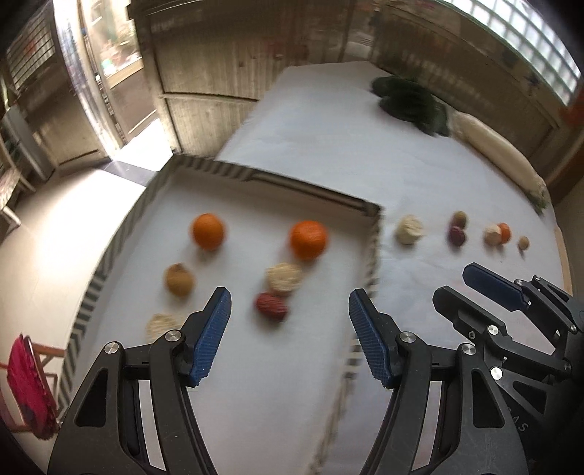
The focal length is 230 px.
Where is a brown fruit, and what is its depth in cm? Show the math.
Pixel: (270, 306)
Endpoints: (255, 300), (287, 312)
Apparent span = √((287 - 255)² + (312 - 300)²) = 34 px
Actual span ≈ 2.6 cm
Distance = focal length × actual span / apparent span = 230 × 2.6 / 34 = 17.6 cm
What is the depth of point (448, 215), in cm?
24.0
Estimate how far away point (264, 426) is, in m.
0.129
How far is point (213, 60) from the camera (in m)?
0.561
